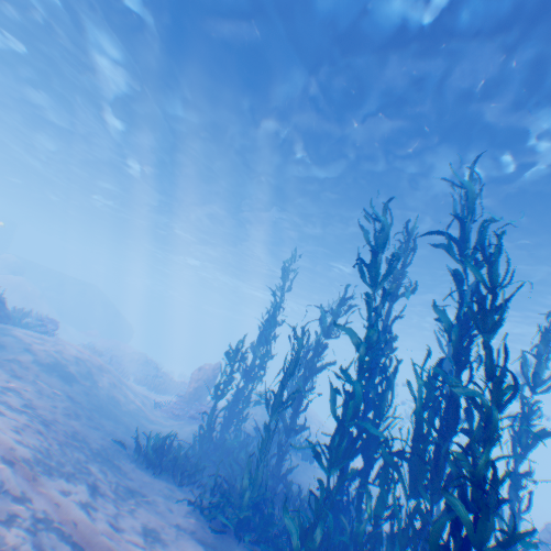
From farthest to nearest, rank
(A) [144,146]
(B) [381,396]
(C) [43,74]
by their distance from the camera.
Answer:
(A) [144,146]
(C) [43,74]
(B) [381,396]

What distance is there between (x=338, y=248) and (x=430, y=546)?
69.1 ft

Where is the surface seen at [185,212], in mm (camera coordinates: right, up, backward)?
(-7111, 5077, -28442)

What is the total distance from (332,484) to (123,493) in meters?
8.04

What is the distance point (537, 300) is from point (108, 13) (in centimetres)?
2611

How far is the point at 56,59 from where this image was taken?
1620cm

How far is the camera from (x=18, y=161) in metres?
31.2

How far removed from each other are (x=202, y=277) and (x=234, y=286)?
511 centimetres

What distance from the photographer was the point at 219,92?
14274 millimetres

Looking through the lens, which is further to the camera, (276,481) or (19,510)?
(276,481)

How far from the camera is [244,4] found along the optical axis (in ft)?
34.0

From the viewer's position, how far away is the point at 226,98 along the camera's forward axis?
14.4 meters

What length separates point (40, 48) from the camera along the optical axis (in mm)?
15903

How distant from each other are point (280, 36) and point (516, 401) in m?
63.7

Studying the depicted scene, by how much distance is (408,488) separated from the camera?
5.74 meters

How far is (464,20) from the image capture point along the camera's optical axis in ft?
27.8

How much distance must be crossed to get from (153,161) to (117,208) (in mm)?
13737

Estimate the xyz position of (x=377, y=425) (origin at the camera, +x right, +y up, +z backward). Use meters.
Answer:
(2.05, -2.95, -6.98)

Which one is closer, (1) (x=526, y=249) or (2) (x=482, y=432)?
(2) (x=482, y=432)

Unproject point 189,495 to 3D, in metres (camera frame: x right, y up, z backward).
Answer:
(-1.90, -4.94, -8.28)

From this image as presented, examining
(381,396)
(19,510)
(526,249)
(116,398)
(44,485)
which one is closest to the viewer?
(19,510)

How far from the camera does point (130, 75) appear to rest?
1531 cm
